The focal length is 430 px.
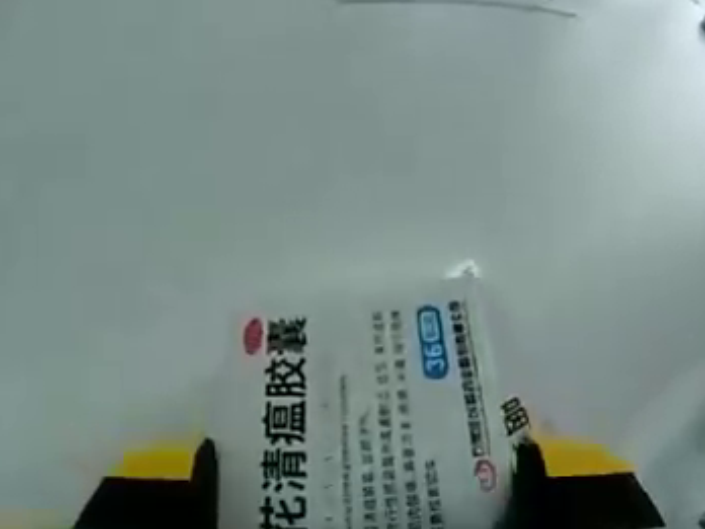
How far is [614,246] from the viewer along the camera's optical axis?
236 mm

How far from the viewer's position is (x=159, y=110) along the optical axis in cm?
22.6

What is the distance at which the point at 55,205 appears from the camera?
7.46 inches

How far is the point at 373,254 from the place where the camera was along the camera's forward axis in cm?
20.6

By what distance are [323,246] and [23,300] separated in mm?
157

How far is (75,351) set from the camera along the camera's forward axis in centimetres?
16.3

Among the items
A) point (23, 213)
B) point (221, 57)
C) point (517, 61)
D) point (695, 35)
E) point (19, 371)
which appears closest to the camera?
point (19, 371)

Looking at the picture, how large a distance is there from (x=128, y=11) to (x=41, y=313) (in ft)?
0.82

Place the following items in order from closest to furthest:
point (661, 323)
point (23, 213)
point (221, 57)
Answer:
point (23, 213), point (661, 323), point (221, 57)

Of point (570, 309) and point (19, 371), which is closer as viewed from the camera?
point (19, 371)

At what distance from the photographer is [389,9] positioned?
307 mm

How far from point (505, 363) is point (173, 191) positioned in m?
0.18

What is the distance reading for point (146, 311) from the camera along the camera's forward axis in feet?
0.58

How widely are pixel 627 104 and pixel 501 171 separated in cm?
19.7

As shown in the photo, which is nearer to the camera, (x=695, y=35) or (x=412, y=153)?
(x=412, y=153)

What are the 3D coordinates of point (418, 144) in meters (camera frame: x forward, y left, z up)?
(0.243, -0.038, 0.070)

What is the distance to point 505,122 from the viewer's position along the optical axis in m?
0.27

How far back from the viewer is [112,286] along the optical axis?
178 mm

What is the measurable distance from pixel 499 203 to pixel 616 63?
281 millimetres

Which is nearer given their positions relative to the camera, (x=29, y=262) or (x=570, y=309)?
(x=29, y=262)

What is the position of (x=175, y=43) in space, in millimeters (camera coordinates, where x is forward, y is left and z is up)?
(254, 127, 153)

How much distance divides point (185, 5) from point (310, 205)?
219 millimetres

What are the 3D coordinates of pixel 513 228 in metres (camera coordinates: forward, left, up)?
(0.227, -0.090, 0.020)
